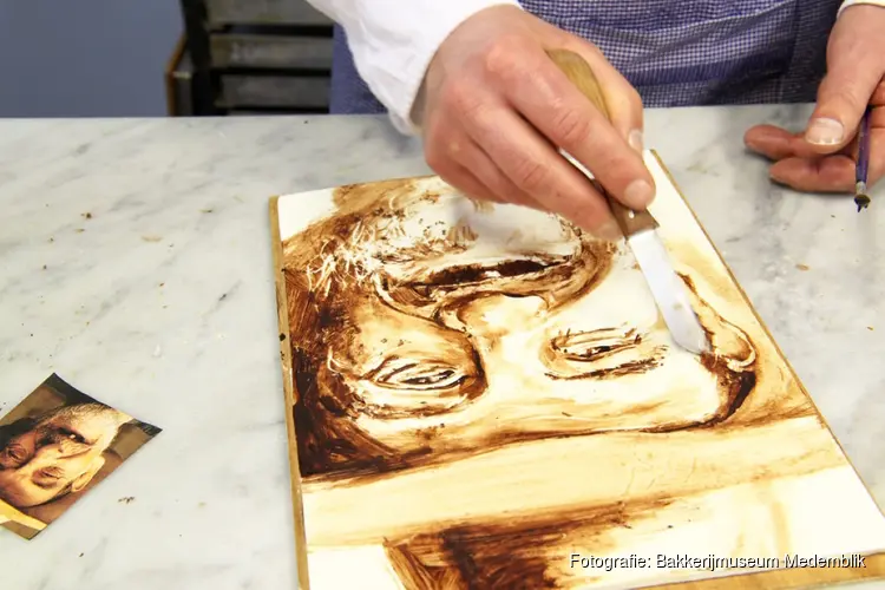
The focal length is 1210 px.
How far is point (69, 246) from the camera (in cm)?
74.4
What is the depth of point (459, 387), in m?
0.638
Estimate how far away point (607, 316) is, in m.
0.675
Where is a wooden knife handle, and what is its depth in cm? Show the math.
Pixel: (597, 99)
Edges: (566, 50), (637, 231)
Span in the image = √((637 - 566)² + (231 - 50)²) = 194 px
Actual span ≈ 10.5 cm
Distance from the camera = focal length × actual span / span in the image = 1210 × 10.5 / 194 = 65.5 cm
